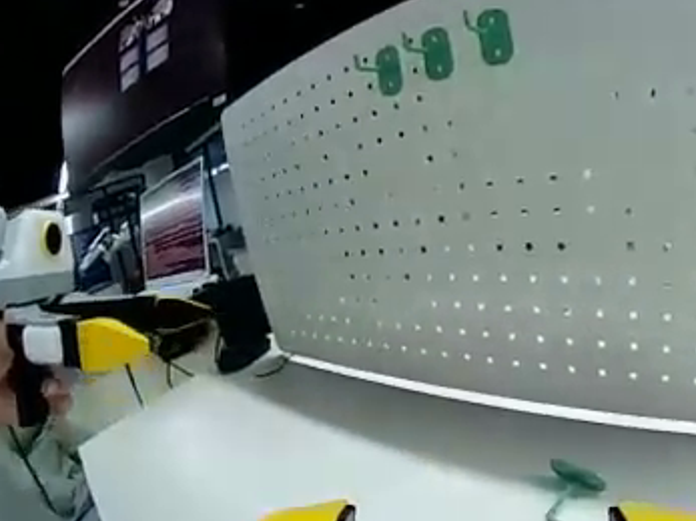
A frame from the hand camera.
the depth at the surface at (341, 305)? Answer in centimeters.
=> 48.3
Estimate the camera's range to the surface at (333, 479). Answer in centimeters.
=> 32.7
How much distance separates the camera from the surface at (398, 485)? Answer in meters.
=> 0.297
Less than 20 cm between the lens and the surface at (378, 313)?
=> No
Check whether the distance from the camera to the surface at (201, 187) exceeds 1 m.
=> No
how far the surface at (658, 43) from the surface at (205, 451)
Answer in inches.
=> 21.7
